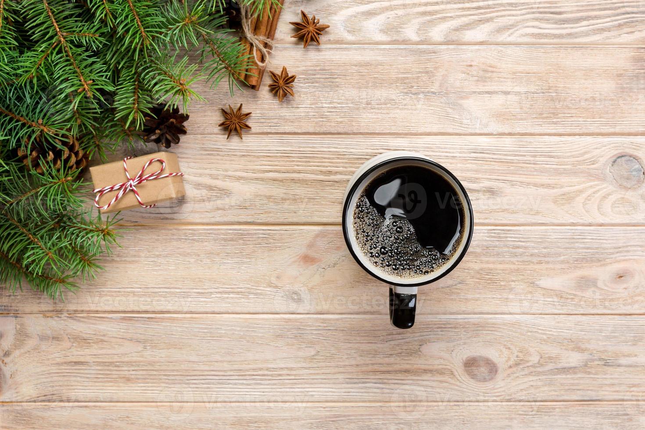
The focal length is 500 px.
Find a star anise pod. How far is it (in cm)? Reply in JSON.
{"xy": [309, 29], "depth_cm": 37.0}
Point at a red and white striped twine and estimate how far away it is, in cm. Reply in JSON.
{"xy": [133, 184], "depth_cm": 35.4}
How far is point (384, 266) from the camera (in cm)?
34.2
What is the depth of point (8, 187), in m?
0.350
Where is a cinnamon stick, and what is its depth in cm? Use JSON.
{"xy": [259, 33], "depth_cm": 36.7}
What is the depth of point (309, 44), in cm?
37.7
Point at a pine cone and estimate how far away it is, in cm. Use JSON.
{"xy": [54, 155], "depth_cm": 34.9}
